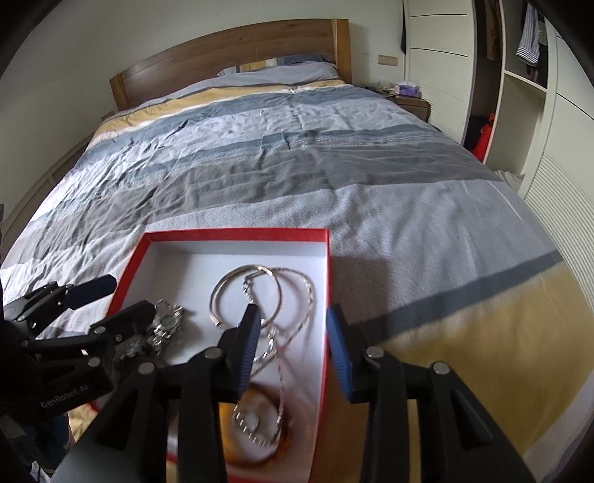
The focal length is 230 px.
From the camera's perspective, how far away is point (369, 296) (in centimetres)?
18.9

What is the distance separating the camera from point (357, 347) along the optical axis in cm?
8.2

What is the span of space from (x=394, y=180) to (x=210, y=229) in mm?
262

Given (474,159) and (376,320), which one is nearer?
(376,320)

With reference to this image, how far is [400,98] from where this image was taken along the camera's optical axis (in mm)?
1144

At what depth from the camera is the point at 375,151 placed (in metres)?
0.377

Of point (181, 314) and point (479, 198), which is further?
point (479, 198)

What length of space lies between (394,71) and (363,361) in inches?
80.77

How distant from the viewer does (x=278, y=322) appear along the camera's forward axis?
0.605 ft

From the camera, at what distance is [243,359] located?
78mm

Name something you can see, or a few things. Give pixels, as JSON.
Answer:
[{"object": "chain necklace", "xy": [297, 297]}]

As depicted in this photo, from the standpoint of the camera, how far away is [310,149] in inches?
15.64

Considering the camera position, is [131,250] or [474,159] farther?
[474,159]

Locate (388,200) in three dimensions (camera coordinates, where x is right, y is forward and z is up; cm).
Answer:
(12.2, 27.3, 6.5)

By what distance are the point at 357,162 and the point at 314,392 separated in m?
0.334

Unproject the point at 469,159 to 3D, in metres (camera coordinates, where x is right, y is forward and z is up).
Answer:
(0.378, 0.354, 0.196)

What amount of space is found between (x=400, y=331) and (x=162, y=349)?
0.209m

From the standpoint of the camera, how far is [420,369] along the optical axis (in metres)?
0.069
